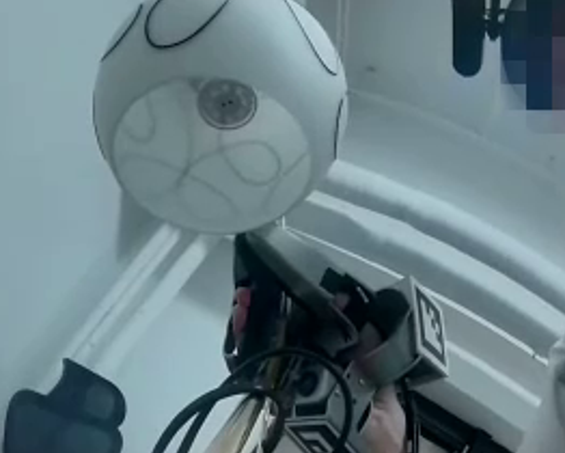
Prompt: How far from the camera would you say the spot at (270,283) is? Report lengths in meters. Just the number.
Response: 0.25

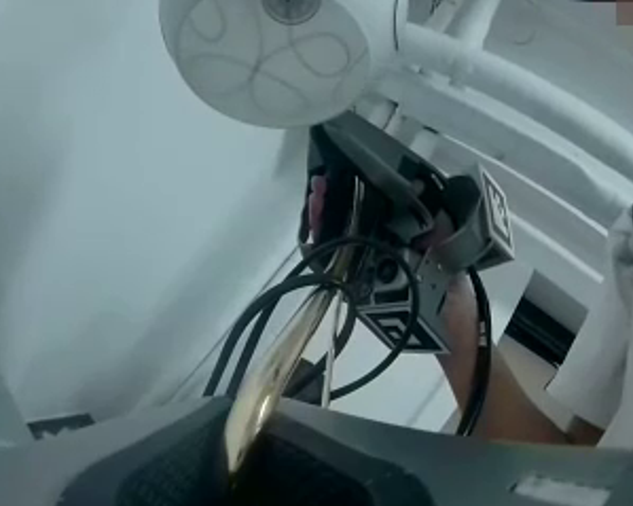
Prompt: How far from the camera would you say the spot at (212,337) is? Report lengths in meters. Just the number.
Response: 1.08

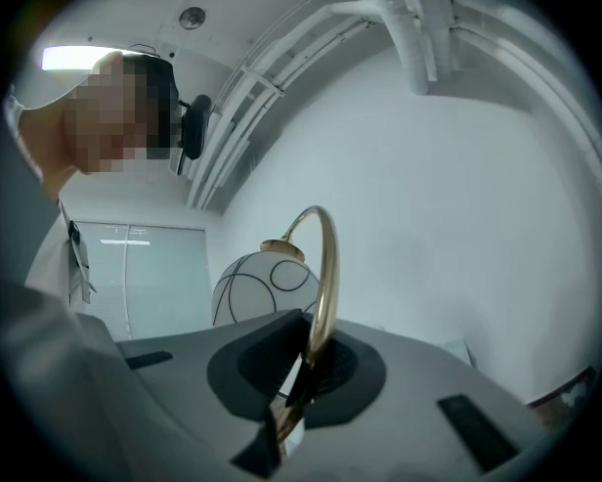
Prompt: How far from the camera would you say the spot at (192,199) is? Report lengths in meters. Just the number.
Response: 1.89

